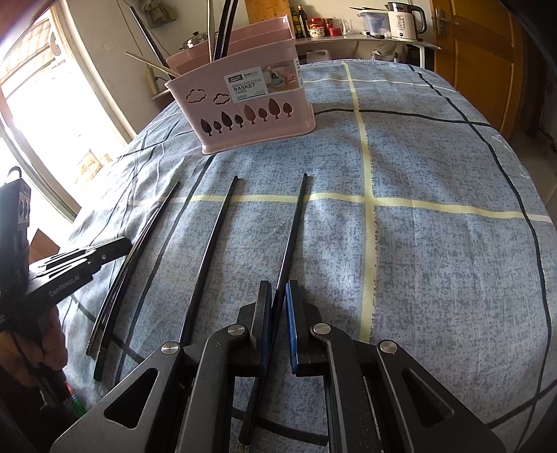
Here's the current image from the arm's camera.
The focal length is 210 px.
The z-distance from the camera to the black chopstick located at 294,223 is 15.2 centimeters.
The actual distance between the black chopstick located at 294,223 and the spot at 320,276 is close to 4.4 centimeters.
The spot at 236,223 is more remote from the camera than the spot at 283,355 by 6.3 centimeters.
